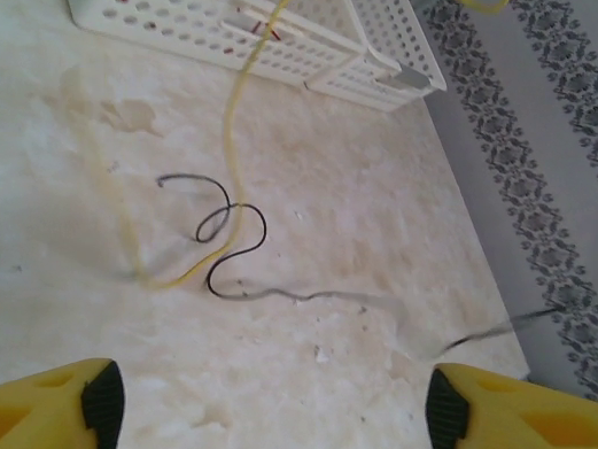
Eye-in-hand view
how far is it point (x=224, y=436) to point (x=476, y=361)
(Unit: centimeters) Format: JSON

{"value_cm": 38.8}

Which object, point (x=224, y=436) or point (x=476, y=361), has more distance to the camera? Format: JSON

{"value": "point (x=476, y=361)"}

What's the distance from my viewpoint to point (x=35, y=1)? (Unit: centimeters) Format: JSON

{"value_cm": 26.1}

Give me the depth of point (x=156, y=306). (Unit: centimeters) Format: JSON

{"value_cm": 25.0}

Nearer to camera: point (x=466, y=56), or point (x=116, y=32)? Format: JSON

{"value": "point (x=116, y=32)"}

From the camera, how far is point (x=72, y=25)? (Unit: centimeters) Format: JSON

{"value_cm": 27.6}

